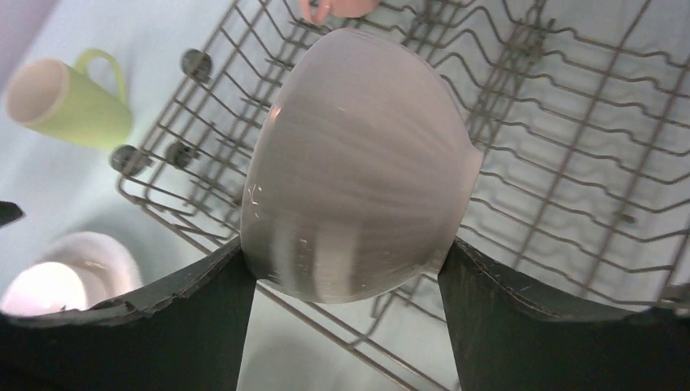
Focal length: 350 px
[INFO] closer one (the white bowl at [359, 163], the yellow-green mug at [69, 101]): the white bowl
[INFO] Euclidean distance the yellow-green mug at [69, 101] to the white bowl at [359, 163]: 410 mm
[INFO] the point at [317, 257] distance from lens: 114 mm
